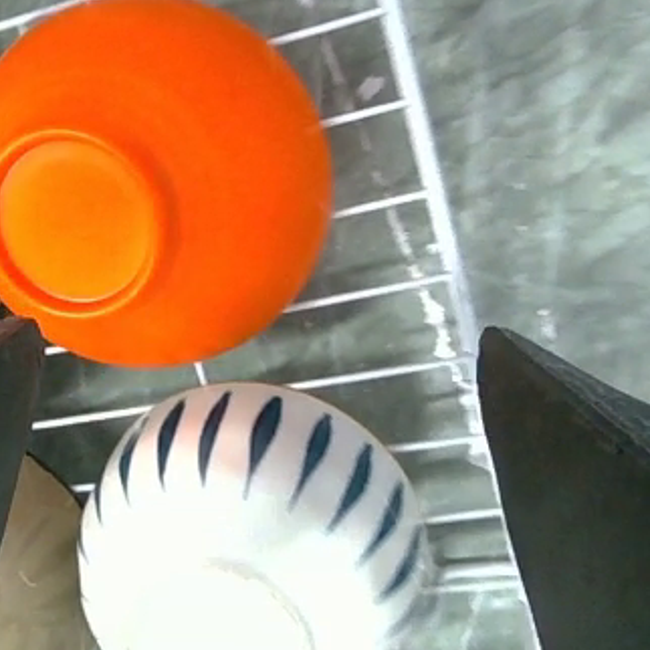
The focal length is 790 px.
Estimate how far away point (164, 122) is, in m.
0.191
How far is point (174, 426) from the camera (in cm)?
23.5
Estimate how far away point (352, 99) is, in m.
0.271
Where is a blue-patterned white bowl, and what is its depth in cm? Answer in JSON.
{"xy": [255, 566], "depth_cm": 21.2}
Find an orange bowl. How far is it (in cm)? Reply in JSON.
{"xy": [148, 182], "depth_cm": 18.5}
